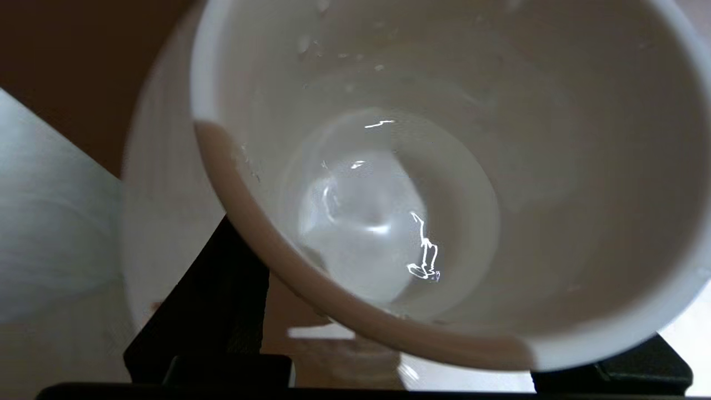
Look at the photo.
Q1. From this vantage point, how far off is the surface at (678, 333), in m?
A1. 0.215

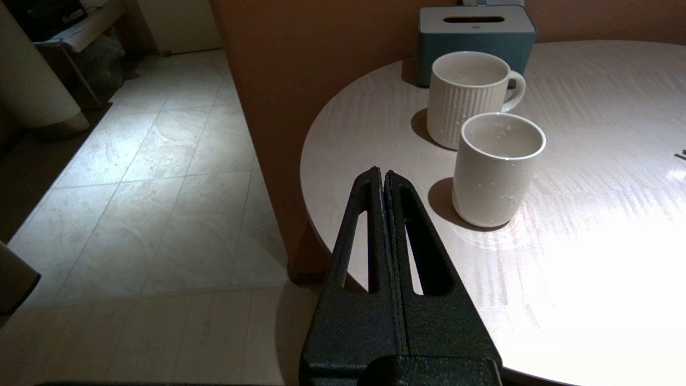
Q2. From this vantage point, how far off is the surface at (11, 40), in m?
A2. 1.582

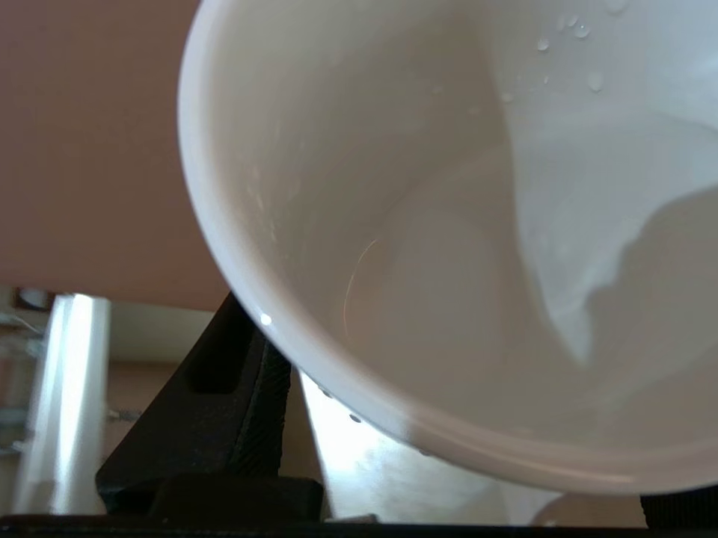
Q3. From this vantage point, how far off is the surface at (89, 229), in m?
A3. 0.360

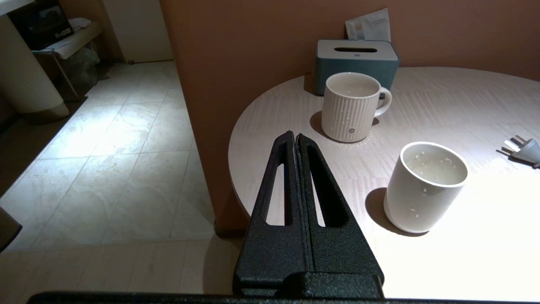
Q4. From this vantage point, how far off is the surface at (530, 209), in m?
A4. 0.380

